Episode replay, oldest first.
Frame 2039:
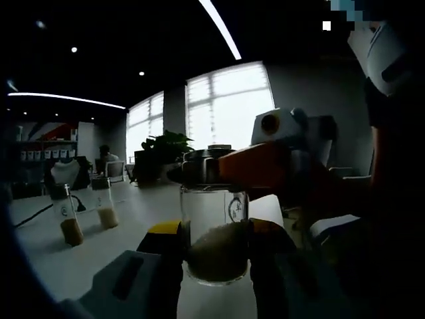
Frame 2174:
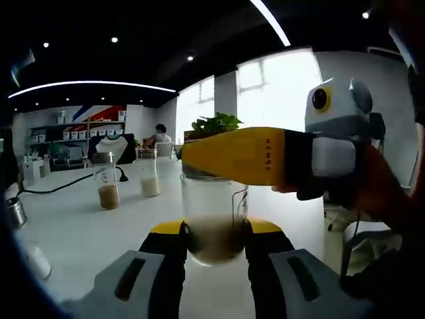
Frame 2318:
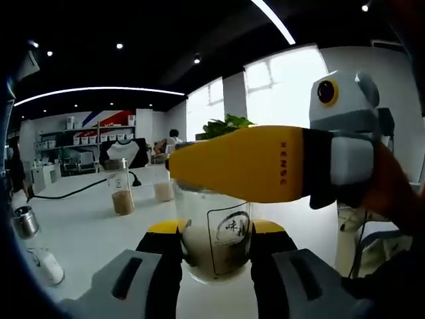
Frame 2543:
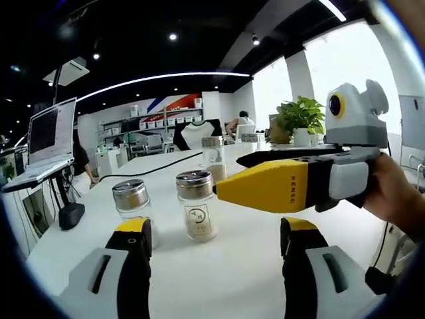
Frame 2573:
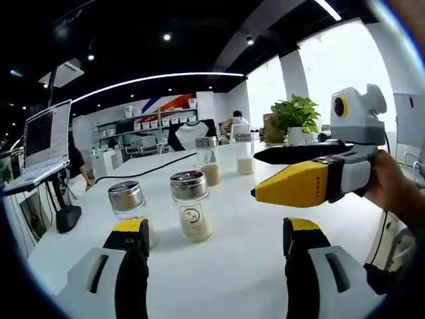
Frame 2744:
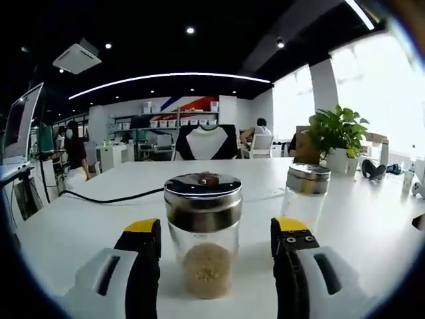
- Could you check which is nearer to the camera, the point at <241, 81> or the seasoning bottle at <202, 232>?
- the seasoning bottle at <202, 232>
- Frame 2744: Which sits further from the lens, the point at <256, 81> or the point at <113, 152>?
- the point at <256, 81>
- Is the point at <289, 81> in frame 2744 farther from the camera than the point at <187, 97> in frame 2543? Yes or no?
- no
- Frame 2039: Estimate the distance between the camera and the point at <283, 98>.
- 6.6 ft
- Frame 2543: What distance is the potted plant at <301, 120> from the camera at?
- 2.5 ft
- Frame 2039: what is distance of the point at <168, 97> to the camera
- 9.4 ft
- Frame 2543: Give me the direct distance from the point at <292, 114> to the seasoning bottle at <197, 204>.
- 3.1 ft
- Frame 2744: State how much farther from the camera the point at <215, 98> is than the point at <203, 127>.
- 12.6 ft
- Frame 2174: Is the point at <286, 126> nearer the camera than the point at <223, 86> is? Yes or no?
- yes
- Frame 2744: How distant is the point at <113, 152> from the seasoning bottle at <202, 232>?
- 10.5 ft
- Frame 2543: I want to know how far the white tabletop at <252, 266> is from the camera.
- 0.4 ft
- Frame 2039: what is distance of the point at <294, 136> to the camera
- 0.5 ft
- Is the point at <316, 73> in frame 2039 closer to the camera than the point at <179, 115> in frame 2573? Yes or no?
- yes
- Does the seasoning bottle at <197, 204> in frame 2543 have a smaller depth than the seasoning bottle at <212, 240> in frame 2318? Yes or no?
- no
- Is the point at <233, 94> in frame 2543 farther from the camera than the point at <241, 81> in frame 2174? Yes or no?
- yes
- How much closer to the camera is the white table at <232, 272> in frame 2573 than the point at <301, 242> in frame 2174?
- 0.1 ft
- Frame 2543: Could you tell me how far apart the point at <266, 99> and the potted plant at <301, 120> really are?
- 10.5 ft
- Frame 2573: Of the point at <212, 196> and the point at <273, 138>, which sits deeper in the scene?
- the point at <273, 138>
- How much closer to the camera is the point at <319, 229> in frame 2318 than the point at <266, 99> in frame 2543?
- 11.0 ft
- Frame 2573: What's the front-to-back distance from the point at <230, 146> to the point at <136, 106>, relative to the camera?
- 10.8 ft
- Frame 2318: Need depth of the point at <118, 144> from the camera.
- 3.3 ft
